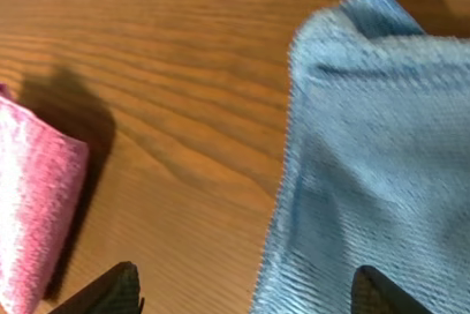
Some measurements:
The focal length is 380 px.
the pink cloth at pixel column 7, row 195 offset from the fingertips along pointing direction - 0.159 meters
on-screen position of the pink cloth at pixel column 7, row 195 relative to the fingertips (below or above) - above
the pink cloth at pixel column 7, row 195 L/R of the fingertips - left
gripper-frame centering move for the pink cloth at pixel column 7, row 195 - left: 0.172 meters and down: 0.067 meters
